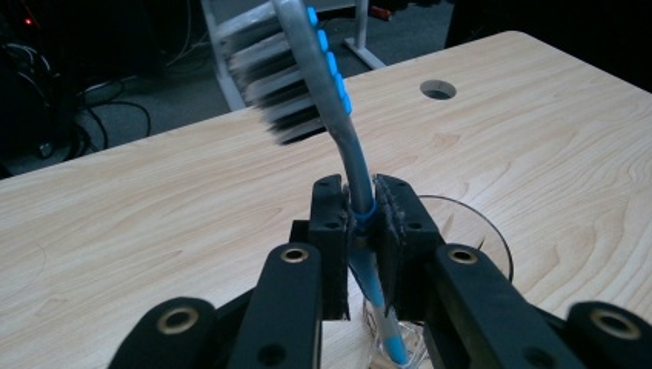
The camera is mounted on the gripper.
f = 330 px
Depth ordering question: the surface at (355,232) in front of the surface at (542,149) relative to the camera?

Yes

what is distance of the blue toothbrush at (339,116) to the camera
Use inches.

3.1 in.

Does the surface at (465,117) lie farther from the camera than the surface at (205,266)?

Yes

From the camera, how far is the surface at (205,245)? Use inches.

Somewhere near 11.9 in.

